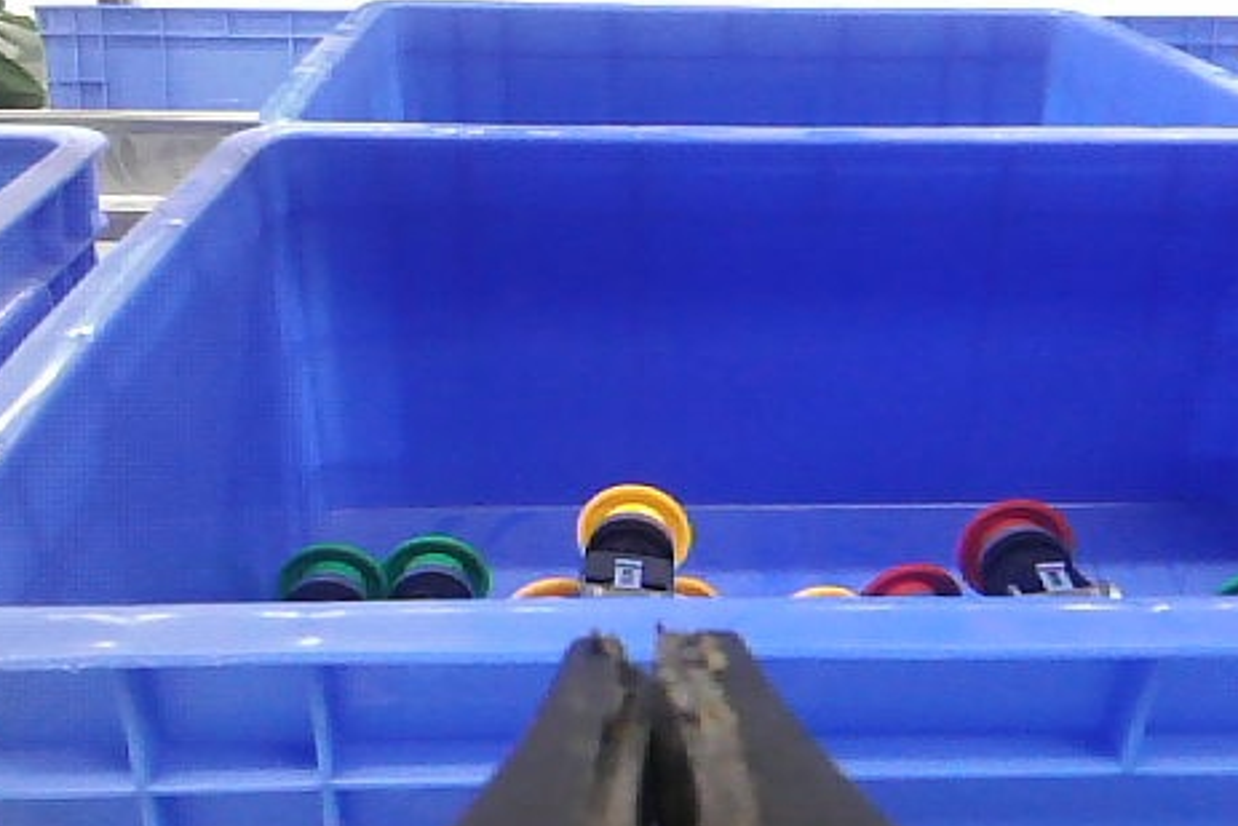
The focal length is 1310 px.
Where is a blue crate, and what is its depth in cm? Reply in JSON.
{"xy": [405, 62], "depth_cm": 77.2}
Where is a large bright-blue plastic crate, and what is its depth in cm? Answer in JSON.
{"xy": [1217, 343], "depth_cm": 52.8}
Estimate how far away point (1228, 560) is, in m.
0.52
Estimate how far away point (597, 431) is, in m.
0.53
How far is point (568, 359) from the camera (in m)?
0.52
